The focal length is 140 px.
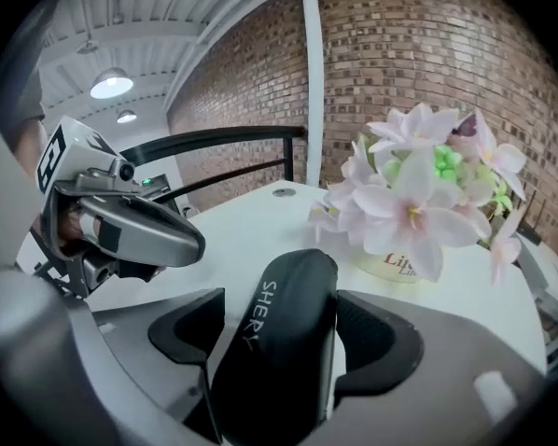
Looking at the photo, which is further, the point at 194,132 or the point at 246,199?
the point at 194,132

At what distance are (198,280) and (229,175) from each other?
634 millimetres

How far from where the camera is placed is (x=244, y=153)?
1.530m

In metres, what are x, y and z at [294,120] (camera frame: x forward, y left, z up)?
(0.957, -0.122, 0.801)

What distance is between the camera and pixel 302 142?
999mm

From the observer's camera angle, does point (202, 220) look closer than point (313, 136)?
Yes

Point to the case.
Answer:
(276,351)

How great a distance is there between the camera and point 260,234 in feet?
0.790

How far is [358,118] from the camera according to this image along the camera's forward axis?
67.1 centimetres

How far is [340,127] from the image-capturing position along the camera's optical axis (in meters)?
0.775

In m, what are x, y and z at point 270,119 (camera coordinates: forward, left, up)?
(1.091, 0.077, 0.923)

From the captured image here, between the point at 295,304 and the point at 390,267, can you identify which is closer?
the point at 295,304

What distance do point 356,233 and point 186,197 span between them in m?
4.566

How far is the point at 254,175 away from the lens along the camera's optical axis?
5.260 ft

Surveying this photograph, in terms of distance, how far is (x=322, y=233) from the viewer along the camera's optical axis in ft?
0.754

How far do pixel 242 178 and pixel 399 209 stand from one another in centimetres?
190.8

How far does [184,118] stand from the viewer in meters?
2.336

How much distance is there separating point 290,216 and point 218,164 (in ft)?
7.352
